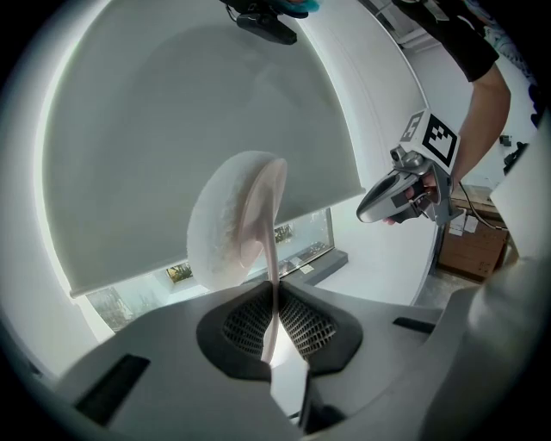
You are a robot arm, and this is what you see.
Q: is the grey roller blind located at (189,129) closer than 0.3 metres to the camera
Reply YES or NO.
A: YES
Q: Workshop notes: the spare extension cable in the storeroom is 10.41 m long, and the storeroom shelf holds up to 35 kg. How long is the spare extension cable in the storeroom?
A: 10.41 m
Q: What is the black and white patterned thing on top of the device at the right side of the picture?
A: A cube with square marker patterns
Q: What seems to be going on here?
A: Gripping a pale, rounded object with a gripper
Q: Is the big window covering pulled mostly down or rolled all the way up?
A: Mostly down
